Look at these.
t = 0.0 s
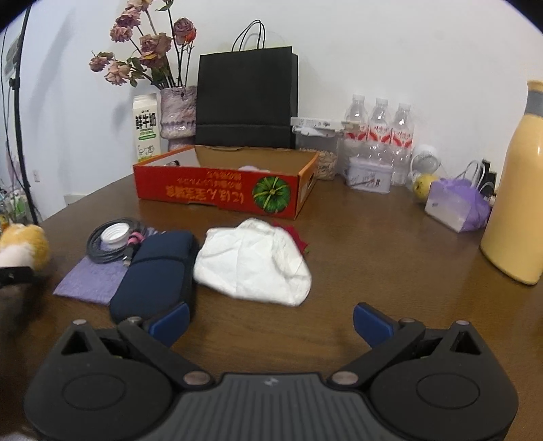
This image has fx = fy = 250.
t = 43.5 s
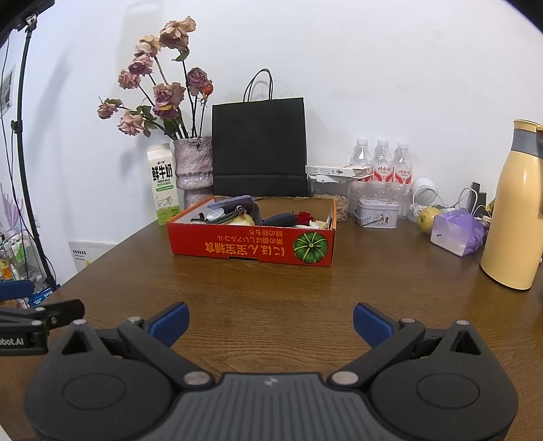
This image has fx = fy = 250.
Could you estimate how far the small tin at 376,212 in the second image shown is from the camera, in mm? About 597 mm
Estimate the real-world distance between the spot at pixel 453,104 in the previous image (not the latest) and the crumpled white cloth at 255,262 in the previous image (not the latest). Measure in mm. About 691 mm
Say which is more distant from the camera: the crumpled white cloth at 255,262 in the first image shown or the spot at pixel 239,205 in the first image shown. The spot at pixel 239,205 in the first image shown
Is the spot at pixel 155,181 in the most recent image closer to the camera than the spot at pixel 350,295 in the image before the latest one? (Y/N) N
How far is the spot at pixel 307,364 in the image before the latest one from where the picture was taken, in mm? About 171 mm
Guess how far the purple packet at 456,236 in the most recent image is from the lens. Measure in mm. About 443 mm
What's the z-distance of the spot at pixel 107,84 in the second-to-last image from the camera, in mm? About 678 mm
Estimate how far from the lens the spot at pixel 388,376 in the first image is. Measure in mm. About 53 mm
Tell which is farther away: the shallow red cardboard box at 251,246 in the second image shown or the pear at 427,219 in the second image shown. The pear
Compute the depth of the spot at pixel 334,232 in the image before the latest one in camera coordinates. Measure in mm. About 354 mm
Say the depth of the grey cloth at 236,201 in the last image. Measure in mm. About 525 mm
